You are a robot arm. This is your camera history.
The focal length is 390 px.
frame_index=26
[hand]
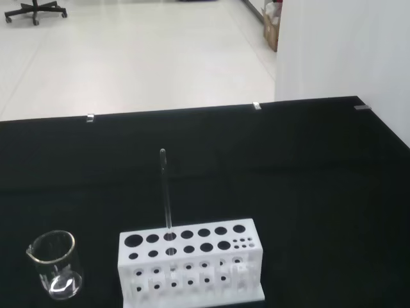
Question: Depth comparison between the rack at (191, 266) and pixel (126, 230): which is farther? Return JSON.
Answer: {"answer": "pixel (126, 230)"}

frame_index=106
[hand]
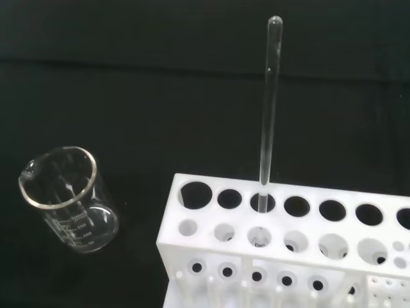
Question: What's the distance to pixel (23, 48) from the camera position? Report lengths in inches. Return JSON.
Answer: {"answer_in": 25.3}

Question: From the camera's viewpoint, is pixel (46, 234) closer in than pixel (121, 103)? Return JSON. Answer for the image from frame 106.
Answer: {"answer": true}

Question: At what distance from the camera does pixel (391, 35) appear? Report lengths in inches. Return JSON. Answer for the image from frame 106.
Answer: {"answer_in": 23.7}

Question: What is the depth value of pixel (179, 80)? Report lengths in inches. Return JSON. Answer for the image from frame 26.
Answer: {"answer_in": 118.4}

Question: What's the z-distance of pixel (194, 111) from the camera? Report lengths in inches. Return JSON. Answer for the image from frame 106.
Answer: {"answer_in": 20.9}

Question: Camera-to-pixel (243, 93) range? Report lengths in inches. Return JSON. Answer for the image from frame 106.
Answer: {"answer_in": 21.5}

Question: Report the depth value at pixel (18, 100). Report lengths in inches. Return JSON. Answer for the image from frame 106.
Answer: {"answer_in": 22.2}

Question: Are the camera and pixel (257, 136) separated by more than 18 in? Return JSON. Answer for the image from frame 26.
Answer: {"answer": true}

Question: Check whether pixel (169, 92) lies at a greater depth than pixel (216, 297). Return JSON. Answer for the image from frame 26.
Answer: {"answer": true}

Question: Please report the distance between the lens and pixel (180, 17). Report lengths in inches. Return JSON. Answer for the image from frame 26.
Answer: {"answer_in": 170.5}

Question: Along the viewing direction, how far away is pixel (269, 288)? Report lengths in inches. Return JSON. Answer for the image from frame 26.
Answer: {"answer_in": 26.3}

